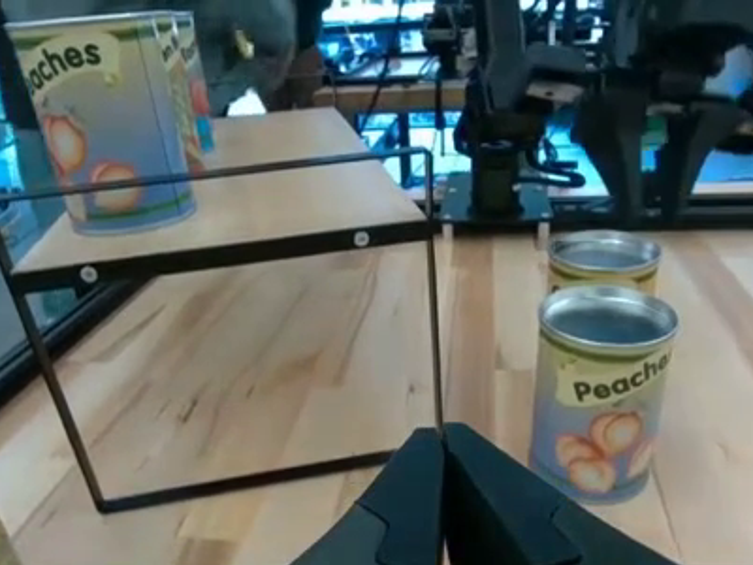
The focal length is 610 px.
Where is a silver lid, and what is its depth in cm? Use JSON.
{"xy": [603, 319], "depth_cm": 31.1}
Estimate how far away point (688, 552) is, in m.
0.298
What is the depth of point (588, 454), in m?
0.313
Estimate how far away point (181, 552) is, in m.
0.317
